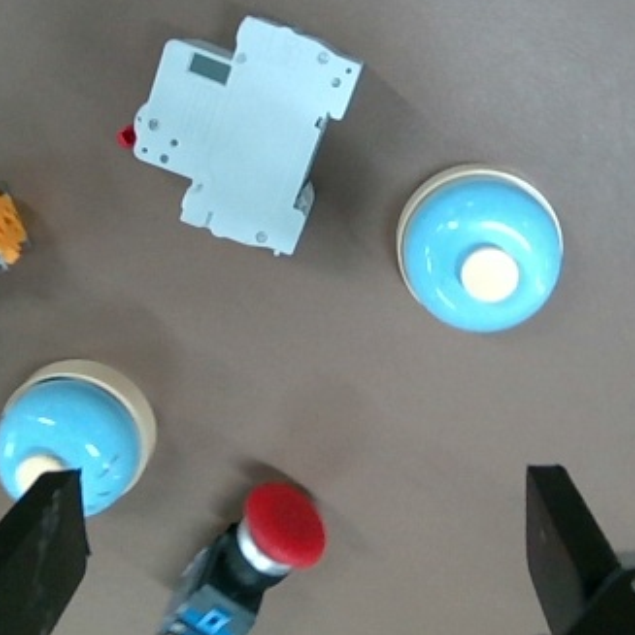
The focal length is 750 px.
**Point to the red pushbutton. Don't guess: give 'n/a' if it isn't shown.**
x=247, y=564

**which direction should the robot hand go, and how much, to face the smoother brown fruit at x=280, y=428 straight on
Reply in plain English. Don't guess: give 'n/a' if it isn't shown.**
n/a

